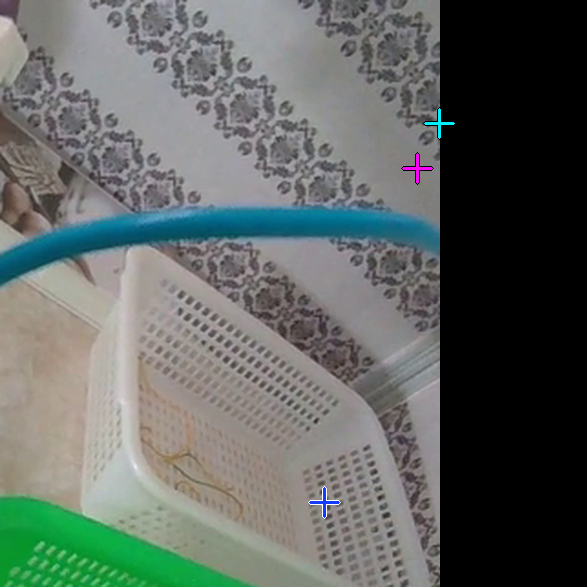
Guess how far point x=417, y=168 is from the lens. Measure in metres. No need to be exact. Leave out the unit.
0.78
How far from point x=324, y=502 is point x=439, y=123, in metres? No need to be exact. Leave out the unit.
0.39
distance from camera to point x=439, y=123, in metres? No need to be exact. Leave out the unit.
0.75
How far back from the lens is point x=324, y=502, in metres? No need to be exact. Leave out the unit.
0.73
